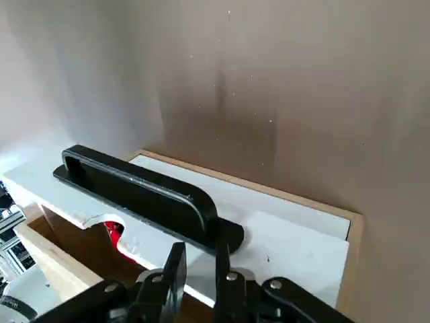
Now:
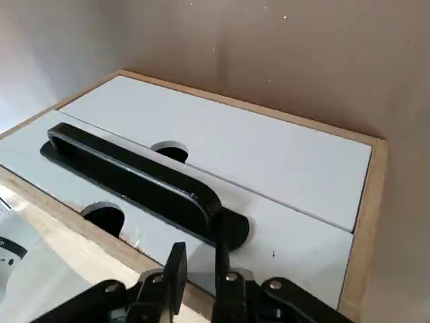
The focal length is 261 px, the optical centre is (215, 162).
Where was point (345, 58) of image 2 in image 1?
[317, 151]
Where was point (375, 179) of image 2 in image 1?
[350, 250]
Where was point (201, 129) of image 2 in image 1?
hidden
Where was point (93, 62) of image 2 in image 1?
[119, 142]
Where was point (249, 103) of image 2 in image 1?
[246, 181]
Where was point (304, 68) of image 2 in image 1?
[287, 156]
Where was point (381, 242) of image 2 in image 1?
[377, 309]
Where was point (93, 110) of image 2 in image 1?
hidden
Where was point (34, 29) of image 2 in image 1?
[74, 116]
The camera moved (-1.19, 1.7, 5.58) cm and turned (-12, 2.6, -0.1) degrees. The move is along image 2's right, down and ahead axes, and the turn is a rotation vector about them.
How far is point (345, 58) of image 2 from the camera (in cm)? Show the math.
Match in image 1: (317, 151)
Lens distortion: small
With the camera's turn undone = (317, 151) rotated by (12, -2.6, 0.1) degrees = (307, 96)
Shift in x = 307 - 345 = -38 px
Pixels from centre = 307 - 215 = 92 px
Depth = (focal length * move right - pixels from centre * move ahead) / shift = (261 * (-1.19) - 92 * 5.58) / (-38) = (-310.59 - 513.36) / (-38) = -823.95 / (-38) = 21.7 cm
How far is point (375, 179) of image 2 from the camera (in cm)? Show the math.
Match in image 1: (350, 250)
Lens distortion: small
With the camera's turn undone = (350, 250) rotated by (12, -2.6, 0.1) degrees = (330, 191)
Shift in x = 330 - 375 = -45 px
Pixels from centre = 330 - 215 = 115 px
Depth = (focal length * move right - pixels from centre * move ahead) / shift = (261 * (-1.19) - 115 * 5.58) / (-45) = (-310.59 - 641.7) / (-45) = -952.29 / (-45) = 21.2 cm
